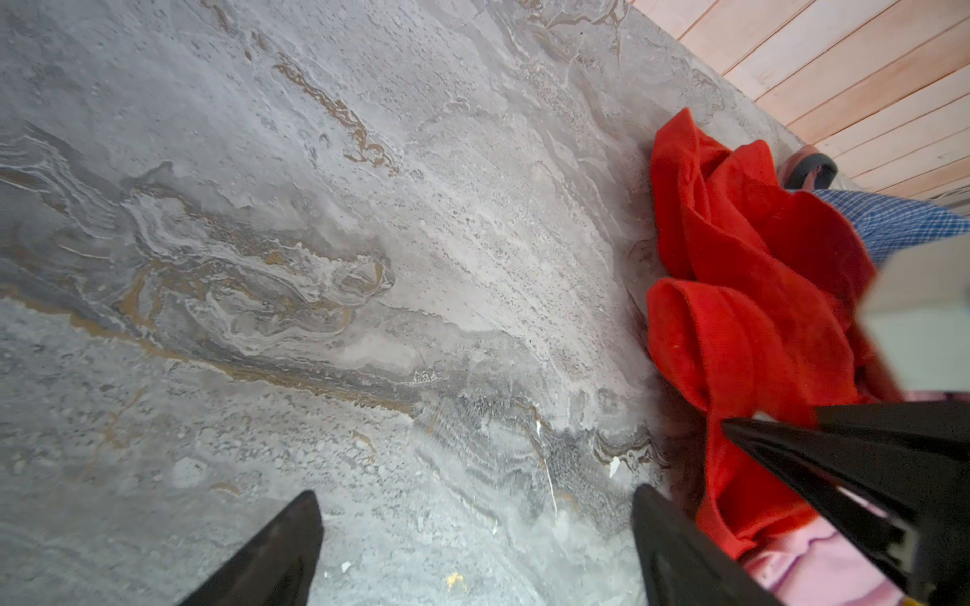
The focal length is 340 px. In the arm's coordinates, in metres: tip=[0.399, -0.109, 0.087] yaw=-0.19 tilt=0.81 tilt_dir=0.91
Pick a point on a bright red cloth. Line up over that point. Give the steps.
Bright red cloth: at (756, 344)
Going straight down, the gripper lands at: (405, 463)
Error right in the image: about 0.165 m
Error up in the image: about 0.052 m
Image right, in the arm's axes = (cos(yaw), sin(yaw)) = (cos(-0.19), sin(-0.19)) = (0.982, -0.189)
Image up, in the arm's axes = (-sin(yaw), cos(yaw)) = (0.189, 0.982)
Move = error right * image right + error up * image up = 0.165 * (0.982, -0.189) + 0.052 * (0.189, 0.982) = (0.172, 0.020) m
New position = tip + move = (0.399, -0.109) + (0.172, 0.020) = (0.571, -0.089) m
Length of the move = sqrt(0.172^2 + 0.020^2) = 0.173 m
Lined up before moving (within 0.02 m)? 0.173 >= 0.02, so no
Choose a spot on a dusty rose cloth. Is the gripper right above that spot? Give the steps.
Dusty rose cloth: at (810, 566)
Going straight down, the gripper lands at: (405, 463)
Error right in the image: about 0.244 m
Error up in the image: about -0.068 m
Image right, in the arm's axes = (cos(yaw), sin(yaw)) = (cos(-0.19), sin(-0.19)) = (0.982, -0.189)
Image up, in the arm's axes = (-sin(yaw), cos(yaw)) = (0.189, 0.982)
Move = error right * image right + error up * image up = 0.244 * (0.982, -0.189) + (-0.068) * (0.189, 0.982) = (0.227, -0.113) m
New position = tip + move = (0.399, -0.109) + (0.227, -0.113) = (0.626, -0.222) m
Length of the move = sqrt(0.227^2 + (-0.113)^2) = 0.254 m
Lined up (within 0.02 m)? 0.254 >= 0.02, so no
